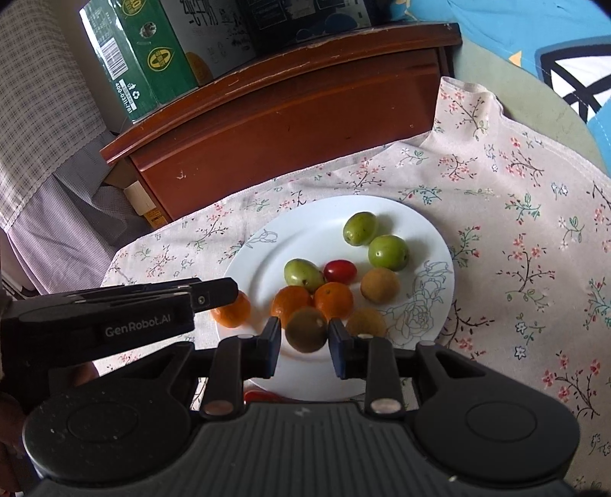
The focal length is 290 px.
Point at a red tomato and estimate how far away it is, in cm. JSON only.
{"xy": [342, 271], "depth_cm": 22.4}
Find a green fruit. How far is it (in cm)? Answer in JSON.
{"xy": [359, 228], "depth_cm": 24.1}
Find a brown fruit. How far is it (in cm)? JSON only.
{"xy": [380, 285], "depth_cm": 19.6}
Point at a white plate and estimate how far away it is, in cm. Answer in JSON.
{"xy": [308, 232], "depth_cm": 29.0}
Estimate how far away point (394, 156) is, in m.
0.331
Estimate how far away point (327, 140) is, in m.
0.342
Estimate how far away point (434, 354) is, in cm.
7.8
